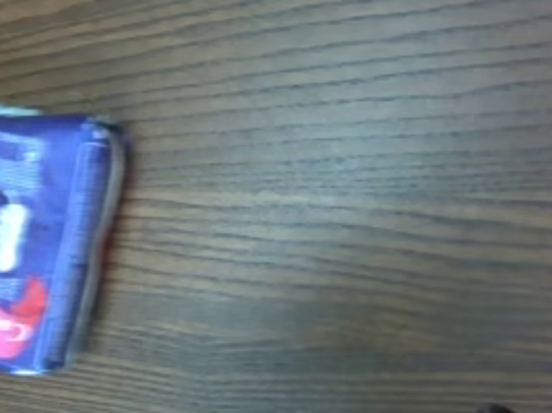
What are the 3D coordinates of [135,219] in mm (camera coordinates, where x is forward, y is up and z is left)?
(347, -7, 74)

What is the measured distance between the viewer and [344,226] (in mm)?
339

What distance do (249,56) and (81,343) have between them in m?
0.175

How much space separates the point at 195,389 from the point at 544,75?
22.2 centimetres

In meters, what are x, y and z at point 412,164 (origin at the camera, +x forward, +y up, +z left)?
(0.337, 0.020, -0.062)

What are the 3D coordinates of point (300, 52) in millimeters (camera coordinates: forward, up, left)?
(342, 77, -11)

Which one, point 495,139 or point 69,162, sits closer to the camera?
point 69,162

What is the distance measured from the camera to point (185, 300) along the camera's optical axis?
1.128 ft

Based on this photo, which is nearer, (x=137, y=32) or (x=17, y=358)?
(x=17, y=358)

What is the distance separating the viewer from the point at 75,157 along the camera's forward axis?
0.293 m

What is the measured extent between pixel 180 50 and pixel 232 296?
0.130 meters

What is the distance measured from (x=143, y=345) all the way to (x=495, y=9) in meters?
0.235

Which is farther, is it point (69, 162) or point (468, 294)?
point (468, 294)

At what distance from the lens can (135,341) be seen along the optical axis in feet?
1.134

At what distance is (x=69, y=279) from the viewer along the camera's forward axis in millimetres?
300

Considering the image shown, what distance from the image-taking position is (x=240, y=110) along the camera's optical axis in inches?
13.54

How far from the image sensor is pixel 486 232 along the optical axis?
0.334 m

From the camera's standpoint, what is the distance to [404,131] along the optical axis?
337 mm

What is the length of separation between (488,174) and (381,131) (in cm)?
5.1

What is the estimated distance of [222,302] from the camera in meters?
0.343
